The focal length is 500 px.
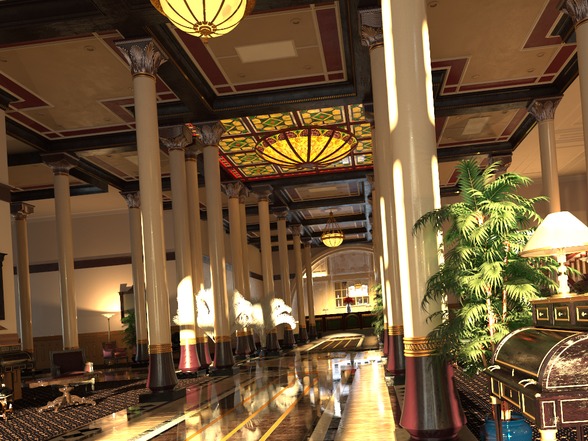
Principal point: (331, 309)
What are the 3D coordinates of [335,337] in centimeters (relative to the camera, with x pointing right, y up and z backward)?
(16, -162, -2902)

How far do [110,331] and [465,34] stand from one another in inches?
674

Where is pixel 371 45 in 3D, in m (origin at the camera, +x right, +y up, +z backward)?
(0.55, 4.20, -7.95)

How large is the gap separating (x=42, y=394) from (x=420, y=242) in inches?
388

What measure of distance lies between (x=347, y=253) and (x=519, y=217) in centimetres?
3000

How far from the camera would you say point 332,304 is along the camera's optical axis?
1307 inches

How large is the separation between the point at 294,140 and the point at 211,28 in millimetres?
7800

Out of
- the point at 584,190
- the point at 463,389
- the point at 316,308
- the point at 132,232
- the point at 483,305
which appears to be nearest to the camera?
the point at 483,305

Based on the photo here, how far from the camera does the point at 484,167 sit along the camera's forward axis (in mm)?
18353

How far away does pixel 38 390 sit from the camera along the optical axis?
1148cm

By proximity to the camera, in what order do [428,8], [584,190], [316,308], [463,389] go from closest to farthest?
[463,389] < [428,8] < [584,190] < [316,308]

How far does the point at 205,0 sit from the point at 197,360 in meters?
8.00

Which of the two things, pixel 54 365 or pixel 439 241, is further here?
pixel 54 365

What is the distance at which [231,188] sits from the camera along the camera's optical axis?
16392mm

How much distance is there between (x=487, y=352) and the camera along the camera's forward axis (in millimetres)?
3252

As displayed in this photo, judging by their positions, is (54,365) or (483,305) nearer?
(483,305)

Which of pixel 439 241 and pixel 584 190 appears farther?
pixel 584 190

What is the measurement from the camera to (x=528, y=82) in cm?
1156

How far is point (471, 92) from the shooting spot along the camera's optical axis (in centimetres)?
1182

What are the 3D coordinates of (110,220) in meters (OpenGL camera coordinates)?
(-9.21, 3.65, -20.53)

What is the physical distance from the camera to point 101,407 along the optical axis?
794 cm

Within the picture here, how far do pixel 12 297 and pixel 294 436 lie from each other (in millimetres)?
8225

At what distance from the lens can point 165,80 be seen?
9.50 meters
